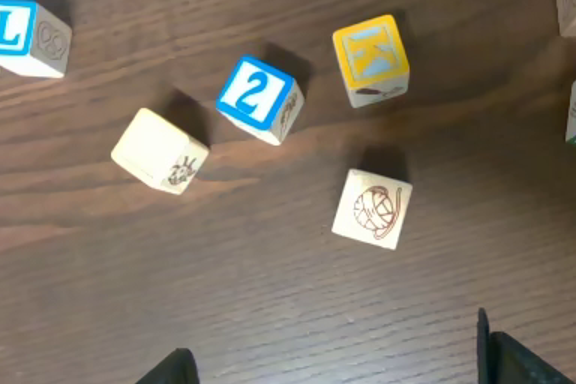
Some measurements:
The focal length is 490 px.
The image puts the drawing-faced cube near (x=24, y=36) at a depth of 24.7 cm.
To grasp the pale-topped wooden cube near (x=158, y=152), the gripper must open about 3.8 cm.
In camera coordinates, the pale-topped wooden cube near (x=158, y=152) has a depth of 23.3 cm.
